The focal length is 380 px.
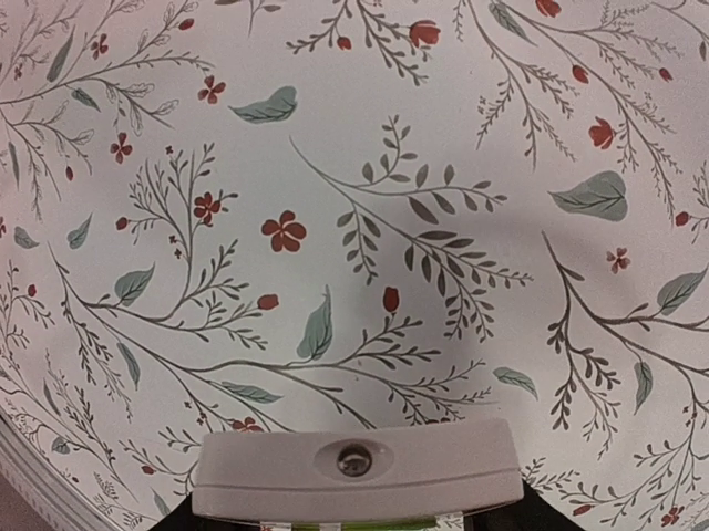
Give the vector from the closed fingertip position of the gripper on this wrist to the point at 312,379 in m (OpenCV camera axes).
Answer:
(-0.019, -0.004, 0.059)

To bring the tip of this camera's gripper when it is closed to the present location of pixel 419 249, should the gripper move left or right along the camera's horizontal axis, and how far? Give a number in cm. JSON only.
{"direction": "right", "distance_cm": 2.2}

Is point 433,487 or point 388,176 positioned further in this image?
point 388,176

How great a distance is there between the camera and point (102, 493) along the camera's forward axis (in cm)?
20.0

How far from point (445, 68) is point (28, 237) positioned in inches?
9.56

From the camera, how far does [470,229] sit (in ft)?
0.434

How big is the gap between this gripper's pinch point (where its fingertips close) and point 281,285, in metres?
0.076

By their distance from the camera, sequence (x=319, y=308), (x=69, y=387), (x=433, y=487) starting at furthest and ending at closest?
1. (x=69, y=387)
2. (x=319, y=308)
3. (x=433, y=487)

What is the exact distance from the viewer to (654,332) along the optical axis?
4.97 inches

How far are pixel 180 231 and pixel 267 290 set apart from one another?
47 mm

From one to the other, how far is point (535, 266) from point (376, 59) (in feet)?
0.319

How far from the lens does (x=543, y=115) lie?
0.121 m

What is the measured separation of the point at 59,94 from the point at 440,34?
198 mm

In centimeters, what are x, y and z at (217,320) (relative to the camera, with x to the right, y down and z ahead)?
(-6.0, 2.4, 15.5)

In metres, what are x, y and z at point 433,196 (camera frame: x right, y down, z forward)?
(0.028, -0.024, 0.132)

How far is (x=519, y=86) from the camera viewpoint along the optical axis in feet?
0.394

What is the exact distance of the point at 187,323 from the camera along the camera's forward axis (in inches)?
6.21

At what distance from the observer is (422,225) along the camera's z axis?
13.5 cm

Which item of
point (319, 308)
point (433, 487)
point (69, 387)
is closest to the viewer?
point (433, 487)

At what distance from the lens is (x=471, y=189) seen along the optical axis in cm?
13.0

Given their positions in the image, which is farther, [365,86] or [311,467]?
[365,86]

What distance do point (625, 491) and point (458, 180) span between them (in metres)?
0.185

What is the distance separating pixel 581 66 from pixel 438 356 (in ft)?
0.419

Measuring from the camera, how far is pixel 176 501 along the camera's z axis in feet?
0.604

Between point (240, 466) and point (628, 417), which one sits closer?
point (240, 466)

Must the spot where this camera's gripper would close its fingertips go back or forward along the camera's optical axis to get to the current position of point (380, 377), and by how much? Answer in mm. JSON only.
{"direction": "forward", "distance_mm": 54}

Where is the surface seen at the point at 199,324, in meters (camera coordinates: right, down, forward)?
(-0.069, 0.027, 0.157)
